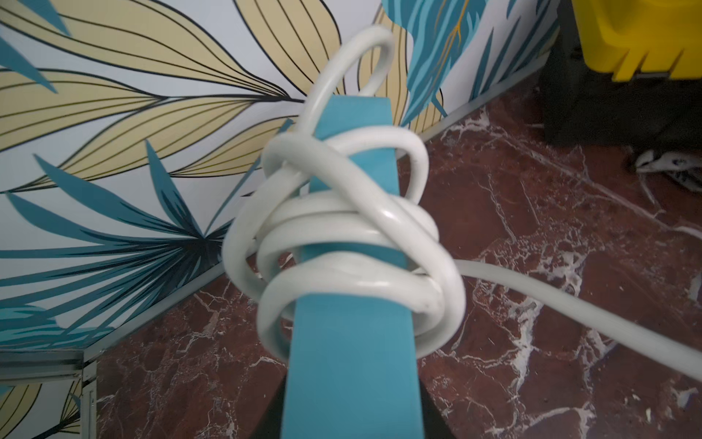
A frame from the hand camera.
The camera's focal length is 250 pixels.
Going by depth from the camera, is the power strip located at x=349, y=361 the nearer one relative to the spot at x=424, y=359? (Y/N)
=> Y.
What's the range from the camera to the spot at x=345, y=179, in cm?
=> 6.6 cm.
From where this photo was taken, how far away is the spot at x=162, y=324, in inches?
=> 15.6 in.
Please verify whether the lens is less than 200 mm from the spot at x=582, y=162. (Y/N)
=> N.
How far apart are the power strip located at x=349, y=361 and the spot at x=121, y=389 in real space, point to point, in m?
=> 0.506 m.
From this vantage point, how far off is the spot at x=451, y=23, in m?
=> 0.335 m.
